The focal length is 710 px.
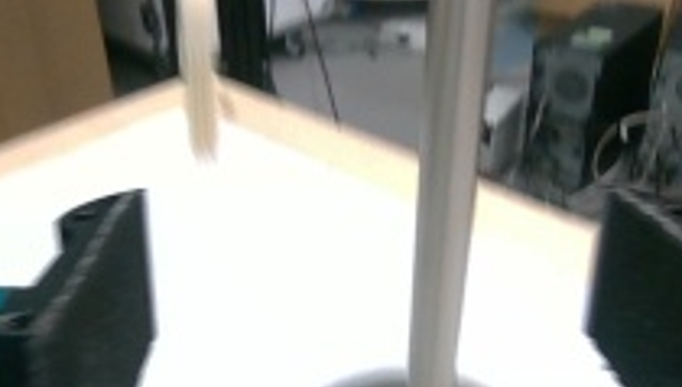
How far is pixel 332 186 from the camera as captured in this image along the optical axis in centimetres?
54.7

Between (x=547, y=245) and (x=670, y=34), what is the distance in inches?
58.44

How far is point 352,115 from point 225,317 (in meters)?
1.87

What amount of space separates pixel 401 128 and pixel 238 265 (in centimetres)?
174.4

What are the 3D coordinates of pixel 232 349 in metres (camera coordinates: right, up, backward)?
(-0.062, -0.088, -0.395)

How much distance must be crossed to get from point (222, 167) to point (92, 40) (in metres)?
1.62

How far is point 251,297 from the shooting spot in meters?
0.43

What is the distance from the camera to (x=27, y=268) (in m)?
0.46

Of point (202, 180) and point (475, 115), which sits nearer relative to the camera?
point (475, 115)

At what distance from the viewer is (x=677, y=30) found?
1743 mm

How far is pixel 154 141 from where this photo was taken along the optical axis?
62.0cm

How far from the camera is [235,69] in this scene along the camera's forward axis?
1.55 meters

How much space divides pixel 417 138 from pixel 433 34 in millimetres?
1923

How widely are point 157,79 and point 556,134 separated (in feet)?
4.27

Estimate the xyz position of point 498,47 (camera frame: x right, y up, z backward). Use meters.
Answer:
(0.589, 0.550, -2.714)

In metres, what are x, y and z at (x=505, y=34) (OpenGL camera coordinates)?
(0.641, 0.625, -2.837)

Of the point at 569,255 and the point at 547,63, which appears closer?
the point at 569,255

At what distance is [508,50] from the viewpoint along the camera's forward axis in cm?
266.6

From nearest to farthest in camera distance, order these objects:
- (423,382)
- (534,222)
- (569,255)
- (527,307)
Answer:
(423,382), (527,307), (569,255), (534,222)

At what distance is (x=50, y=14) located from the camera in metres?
1.89

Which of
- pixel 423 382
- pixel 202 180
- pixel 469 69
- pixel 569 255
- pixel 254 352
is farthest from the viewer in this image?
pixel 202 180

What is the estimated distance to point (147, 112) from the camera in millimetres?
711

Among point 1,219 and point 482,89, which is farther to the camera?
point 1,219
